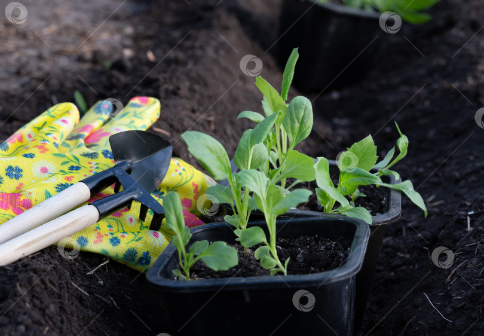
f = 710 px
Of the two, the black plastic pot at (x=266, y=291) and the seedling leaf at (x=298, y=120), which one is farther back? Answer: the seedling leaf
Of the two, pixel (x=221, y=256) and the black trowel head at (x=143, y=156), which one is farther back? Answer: the black trowel head at (x=143, y=156)
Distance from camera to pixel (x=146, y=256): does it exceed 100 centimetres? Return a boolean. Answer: false
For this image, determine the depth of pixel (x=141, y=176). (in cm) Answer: 43 centimetres
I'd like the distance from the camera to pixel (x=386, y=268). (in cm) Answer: 49 centimetres
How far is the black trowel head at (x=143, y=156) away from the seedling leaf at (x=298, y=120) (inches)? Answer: 4 inches
